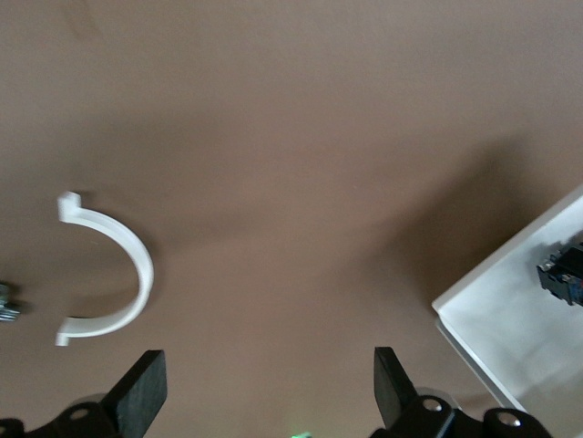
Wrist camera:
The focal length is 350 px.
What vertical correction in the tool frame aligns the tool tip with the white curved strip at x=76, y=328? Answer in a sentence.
The gripper's vertical error to the white curved strip at x=76, y=328, expressed in its own frame, is 8.9 cm down.
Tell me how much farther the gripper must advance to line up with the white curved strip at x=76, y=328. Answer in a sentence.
Along the gripper's pointing direction, the white curved strip at x=76, y=328 lies ahead of the fingertips by 25.5 cm.
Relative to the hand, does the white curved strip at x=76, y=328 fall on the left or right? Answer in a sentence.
Horizontally, the white curved strip at x=76, y=328 is offset from the gripper to the left.
